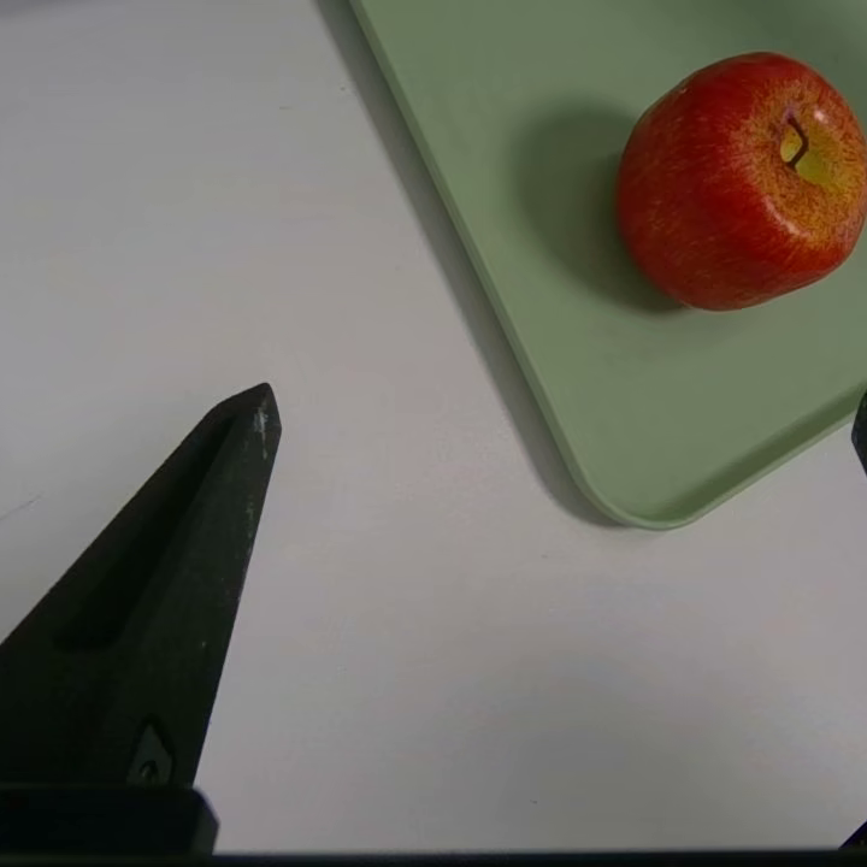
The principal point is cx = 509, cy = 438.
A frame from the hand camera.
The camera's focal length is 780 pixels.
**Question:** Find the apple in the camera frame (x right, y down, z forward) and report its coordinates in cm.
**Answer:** 6.8, -7.7, 22.3

